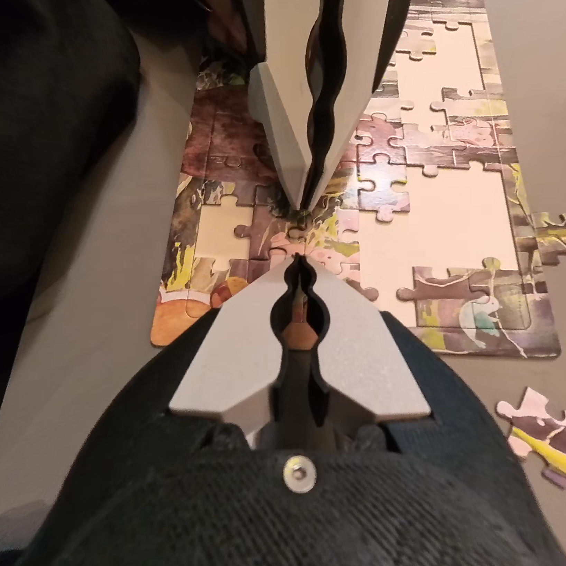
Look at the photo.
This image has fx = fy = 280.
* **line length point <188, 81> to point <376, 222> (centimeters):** 16.3
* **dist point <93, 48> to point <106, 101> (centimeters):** 2.6
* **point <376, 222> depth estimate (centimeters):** 16.4
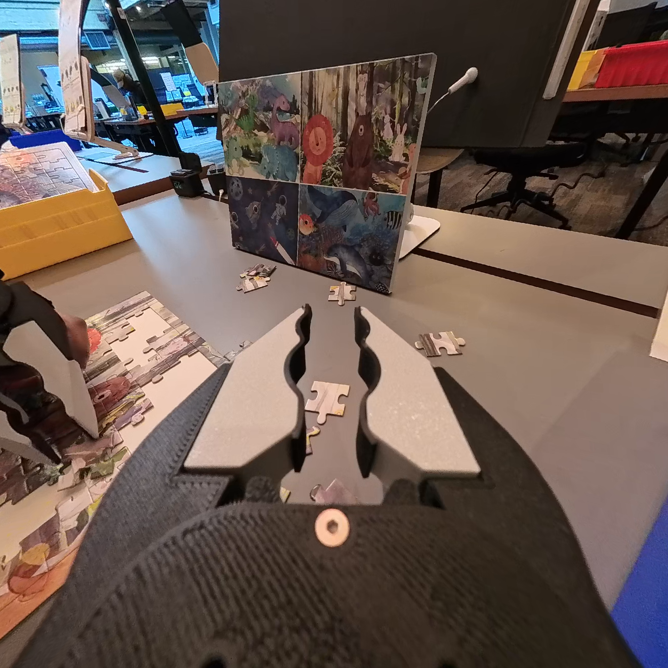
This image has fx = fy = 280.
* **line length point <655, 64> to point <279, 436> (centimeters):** 167.9
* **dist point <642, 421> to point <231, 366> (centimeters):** 28.9
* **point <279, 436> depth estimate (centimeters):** 7.0
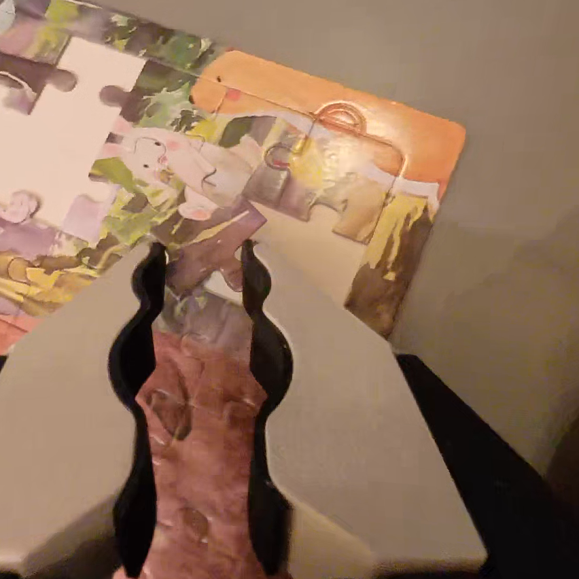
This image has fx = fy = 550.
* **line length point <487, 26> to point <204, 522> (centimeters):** 18.6
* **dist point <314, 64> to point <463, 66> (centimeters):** 4.9
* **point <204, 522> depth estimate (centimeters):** 15.6
